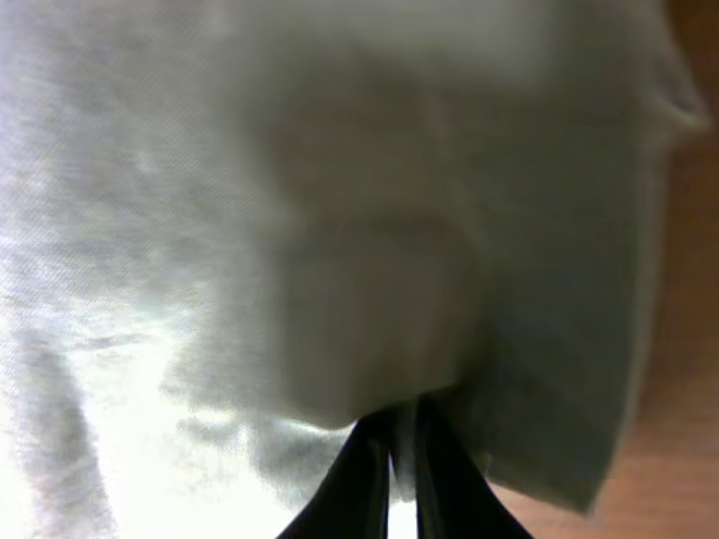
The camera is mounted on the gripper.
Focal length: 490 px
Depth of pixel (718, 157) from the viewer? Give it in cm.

6.6 centimetres

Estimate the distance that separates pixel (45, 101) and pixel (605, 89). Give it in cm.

8.7 centimetres

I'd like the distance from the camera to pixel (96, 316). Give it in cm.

9.8 centimetres

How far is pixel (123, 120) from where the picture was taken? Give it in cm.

8.1 centimetres

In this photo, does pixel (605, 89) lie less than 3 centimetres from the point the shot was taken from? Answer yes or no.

No

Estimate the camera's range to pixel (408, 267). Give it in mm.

83 millimetres

